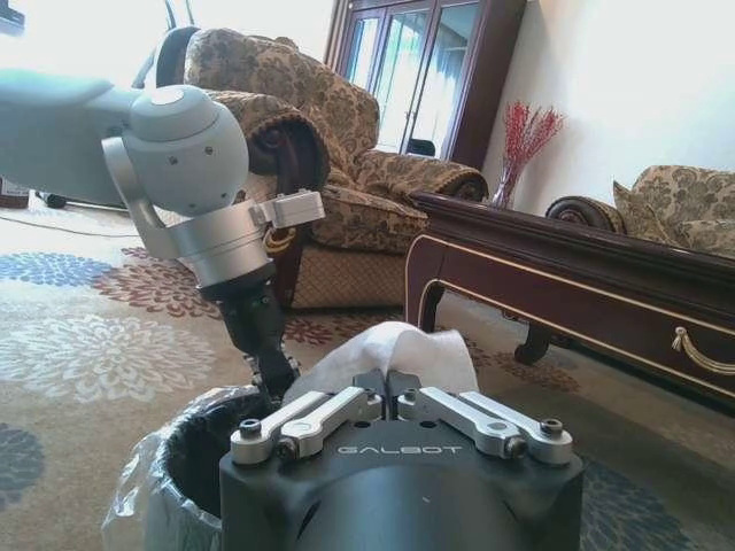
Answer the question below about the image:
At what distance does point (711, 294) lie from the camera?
0.698 meters

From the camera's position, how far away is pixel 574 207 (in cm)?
200.1

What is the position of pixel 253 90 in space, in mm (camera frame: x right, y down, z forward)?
(-427, -743, 1761)

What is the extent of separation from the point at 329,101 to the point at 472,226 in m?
1.299

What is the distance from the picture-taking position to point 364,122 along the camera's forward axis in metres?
2.203

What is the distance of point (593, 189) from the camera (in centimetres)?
279.1

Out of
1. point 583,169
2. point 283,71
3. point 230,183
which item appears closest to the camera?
point 230,183

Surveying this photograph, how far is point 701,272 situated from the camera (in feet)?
2.279

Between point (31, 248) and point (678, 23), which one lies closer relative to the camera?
point (31, 248)

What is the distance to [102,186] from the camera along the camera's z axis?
36.7cm

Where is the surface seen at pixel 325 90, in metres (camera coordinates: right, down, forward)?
(-0.164, -0.853, 2.024)

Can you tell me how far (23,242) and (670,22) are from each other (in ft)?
11.128

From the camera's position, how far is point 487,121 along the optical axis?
323.7 cm

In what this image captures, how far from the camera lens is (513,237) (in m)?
0.939

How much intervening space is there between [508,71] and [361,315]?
2.433 metres

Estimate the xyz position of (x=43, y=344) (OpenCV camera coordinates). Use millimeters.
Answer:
(-696, 145, 973)

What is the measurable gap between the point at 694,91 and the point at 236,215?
117.64 inches

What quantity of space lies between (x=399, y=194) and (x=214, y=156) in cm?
158.0

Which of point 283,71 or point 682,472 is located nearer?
point 682,472

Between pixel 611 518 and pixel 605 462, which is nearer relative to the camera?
pixel 611 518

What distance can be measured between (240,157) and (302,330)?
112.0 centimetres

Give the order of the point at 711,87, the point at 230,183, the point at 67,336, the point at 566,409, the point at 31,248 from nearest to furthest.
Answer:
the point at 230,183 < the point at 67,336 < the point at 566,409 < the point at 31,248 < the point at 711,87

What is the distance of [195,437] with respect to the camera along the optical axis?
0.332 m
